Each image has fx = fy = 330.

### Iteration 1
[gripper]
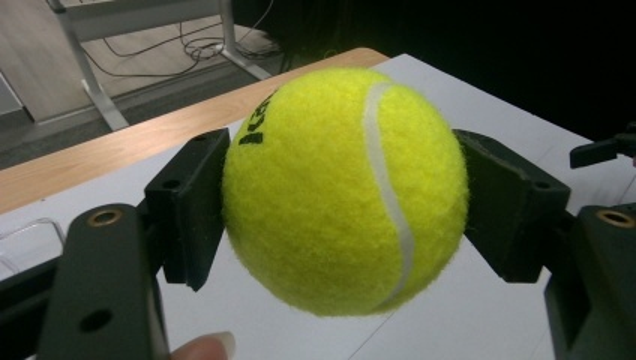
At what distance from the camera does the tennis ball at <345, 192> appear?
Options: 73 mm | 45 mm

73 mm

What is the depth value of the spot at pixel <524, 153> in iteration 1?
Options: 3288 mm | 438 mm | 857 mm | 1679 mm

438 mm


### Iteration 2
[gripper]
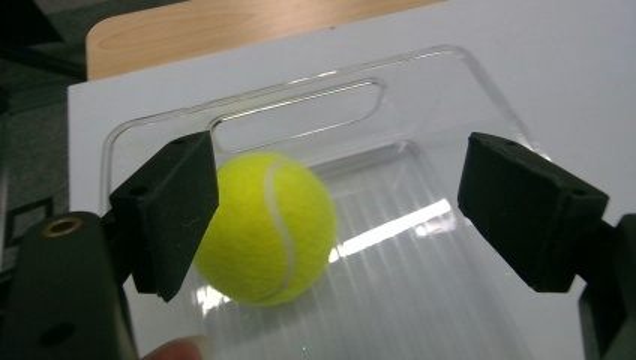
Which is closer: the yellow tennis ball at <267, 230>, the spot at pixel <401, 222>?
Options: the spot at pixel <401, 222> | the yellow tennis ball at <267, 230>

the yellow tennis ball at <267, 230>

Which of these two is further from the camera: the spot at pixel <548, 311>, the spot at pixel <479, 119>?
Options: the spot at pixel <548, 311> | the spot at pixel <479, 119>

the spot at pixel <479, 119>

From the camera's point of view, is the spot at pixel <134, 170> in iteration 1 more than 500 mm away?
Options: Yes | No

No

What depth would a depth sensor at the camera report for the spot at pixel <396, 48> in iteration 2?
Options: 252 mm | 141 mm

252 mm

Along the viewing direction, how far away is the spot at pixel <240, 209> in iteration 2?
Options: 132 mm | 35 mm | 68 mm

132 mm

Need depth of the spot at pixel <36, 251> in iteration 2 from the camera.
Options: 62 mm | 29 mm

62 mm

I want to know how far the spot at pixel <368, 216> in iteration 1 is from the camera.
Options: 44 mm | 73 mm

73 mm

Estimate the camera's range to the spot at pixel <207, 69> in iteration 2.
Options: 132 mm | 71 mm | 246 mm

246 mm

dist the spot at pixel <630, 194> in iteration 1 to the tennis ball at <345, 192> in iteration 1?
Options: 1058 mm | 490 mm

490 mm

